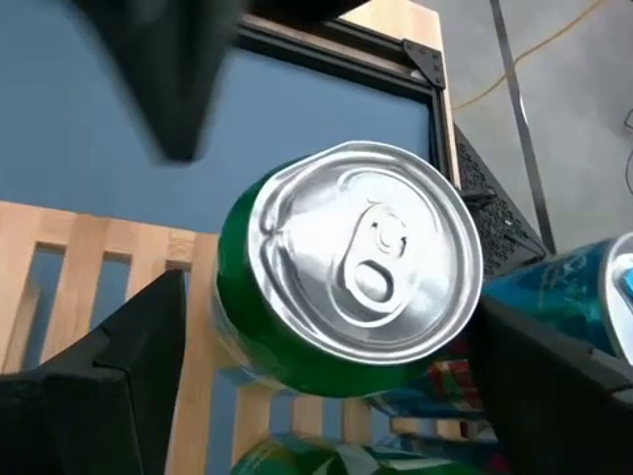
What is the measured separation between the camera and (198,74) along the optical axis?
0.13m

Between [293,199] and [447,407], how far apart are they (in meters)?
0.11

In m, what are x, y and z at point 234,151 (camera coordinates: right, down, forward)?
(-0.080, -0.083, 0.411)

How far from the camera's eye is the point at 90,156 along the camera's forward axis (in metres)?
0.35

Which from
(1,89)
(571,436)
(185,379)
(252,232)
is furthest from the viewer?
(1,89)

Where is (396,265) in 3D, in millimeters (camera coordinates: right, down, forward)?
(17, 6, 92)

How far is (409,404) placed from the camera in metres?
0.17

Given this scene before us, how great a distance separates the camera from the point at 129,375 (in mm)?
63

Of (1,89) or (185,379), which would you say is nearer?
(185,379)

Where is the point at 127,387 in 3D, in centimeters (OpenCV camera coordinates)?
(-2.8, 2.2, 6.2)

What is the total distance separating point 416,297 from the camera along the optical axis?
3.64 inches

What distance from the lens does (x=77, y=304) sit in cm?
17.6

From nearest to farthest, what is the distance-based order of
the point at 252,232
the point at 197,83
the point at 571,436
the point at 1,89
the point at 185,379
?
the point at 571,436
the point at 252,232
the point at 197,83
the point at 185,379
the point at 1,89

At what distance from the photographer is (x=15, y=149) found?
1.076 feet

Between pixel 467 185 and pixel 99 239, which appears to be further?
pixel 467 185

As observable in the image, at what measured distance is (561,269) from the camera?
12.3 centimetres

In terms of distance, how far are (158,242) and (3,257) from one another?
62 millimetres

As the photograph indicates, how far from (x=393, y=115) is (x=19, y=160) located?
1.286 ft

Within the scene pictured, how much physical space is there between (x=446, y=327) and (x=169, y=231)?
14.9 centimetres

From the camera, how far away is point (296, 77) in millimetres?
478

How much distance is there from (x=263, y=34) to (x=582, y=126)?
229.2 cm

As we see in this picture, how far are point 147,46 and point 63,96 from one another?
30.1 cm
